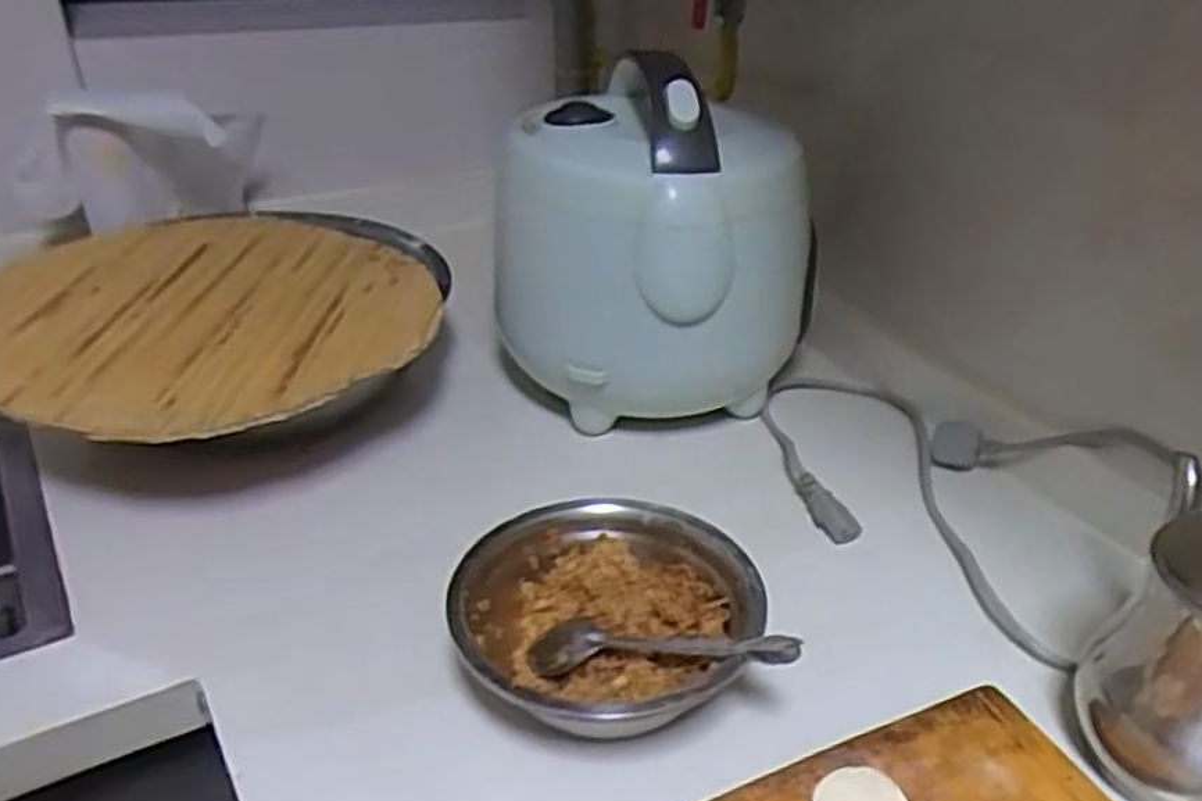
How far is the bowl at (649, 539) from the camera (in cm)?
55.5
